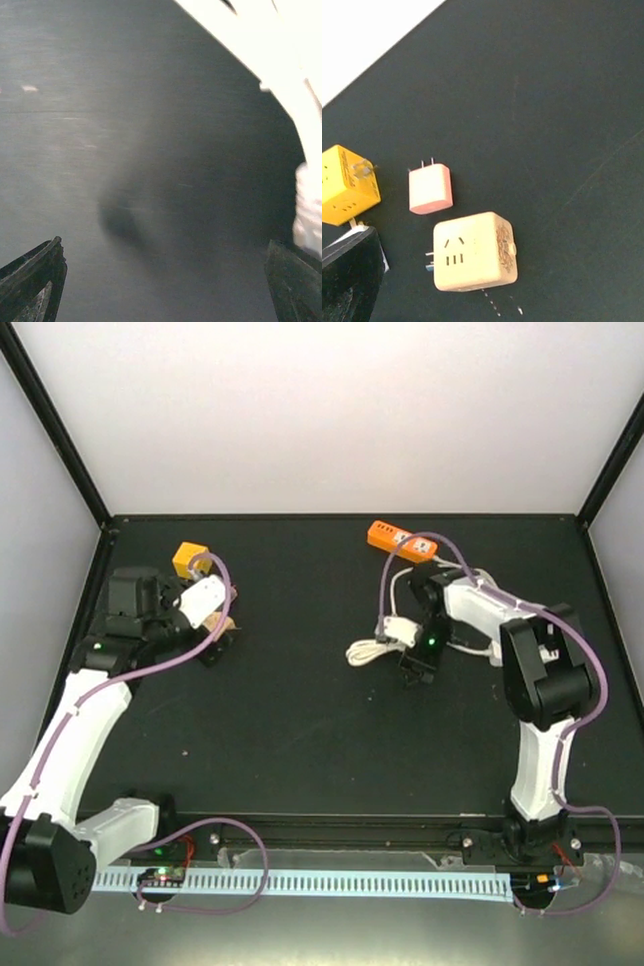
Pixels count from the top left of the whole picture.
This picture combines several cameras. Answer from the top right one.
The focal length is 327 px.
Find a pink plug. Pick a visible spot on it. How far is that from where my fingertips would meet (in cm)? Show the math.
Where the fingertips would meet: pixel (531, 253), depth ≈ 9.6 cm
Pink plug: pixel (430, 188), depth ≈ 34.0 cm
Forward = object depth - fingertip depth = 34.0 - 9.6 = 24.4 cm
Right of the fingertips ≈ -10.4 cm
Down from the fingertips ≈ 1.8 cm
Straight-line distance = sqrt(forward^2 + right^2 + down^2) = sqrt(24.4^2 + (-10.4)^2 + 1.8^2) = 26.6 cm
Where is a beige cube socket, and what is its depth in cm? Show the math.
Position in the image: (474, 251)
Opposite edges: (433, 260), (514, 244)
Size in the image = sqrt((514 - 433)^2 + (260 - 244)^2) = 83 px
Physical size ≈ 7.2 cm
Depth = focal length * physical size / size in the image = 327 * 7.2 / 83 = 28.4 cm
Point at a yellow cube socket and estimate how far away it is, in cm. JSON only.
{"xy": [336, 185], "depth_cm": 33.3}
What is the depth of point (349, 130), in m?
0.45
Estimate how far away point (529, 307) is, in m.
0.29
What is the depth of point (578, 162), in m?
0.34
